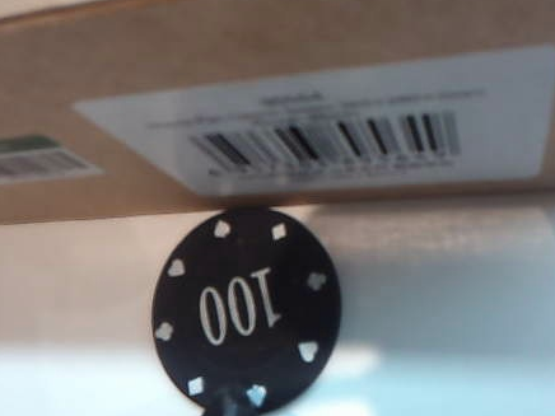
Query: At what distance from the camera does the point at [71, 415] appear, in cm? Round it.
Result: 12
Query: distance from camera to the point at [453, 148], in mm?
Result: 83
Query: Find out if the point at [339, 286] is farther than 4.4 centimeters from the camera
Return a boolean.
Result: true
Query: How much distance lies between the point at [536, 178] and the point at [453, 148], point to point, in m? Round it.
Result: 0.02
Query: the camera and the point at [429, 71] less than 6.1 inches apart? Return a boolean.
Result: true
